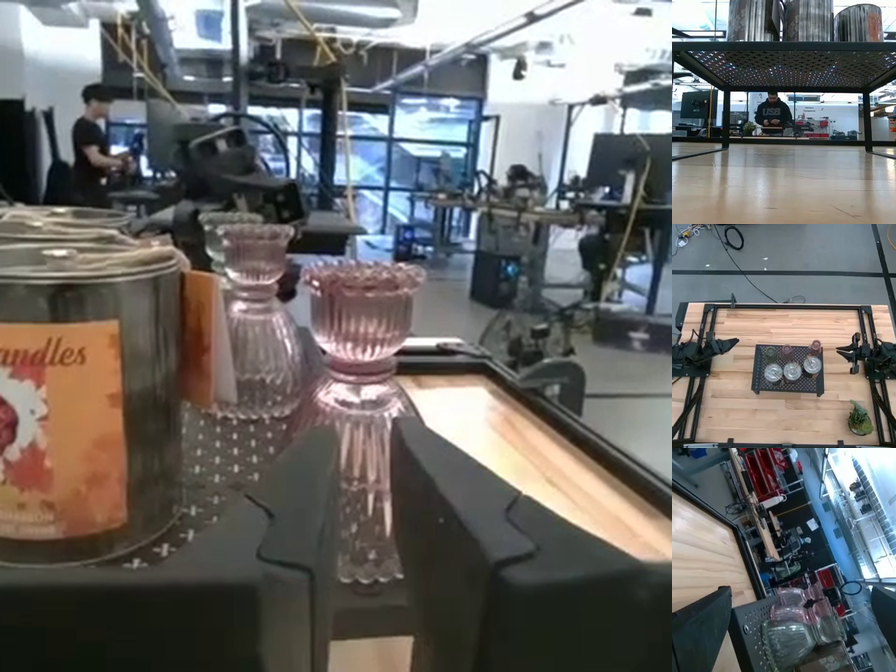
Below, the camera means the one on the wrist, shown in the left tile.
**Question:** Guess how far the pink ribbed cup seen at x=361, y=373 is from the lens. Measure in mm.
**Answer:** The camera is 188mm from the pink ribbed cup seen at x=361, y=373.

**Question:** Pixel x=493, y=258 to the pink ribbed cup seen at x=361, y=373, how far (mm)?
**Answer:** Roughly 5287mm.

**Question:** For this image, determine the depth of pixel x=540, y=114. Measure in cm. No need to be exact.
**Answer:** Somewhere near 556cm.

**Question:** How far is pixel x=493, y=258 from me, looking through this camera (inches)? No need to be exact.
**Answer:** 207in from the camera.

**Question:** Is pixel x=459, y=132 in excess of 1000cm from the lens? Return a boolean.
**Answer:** False

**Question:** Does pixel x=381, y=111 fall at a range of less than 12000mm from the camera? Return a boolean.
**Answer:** True

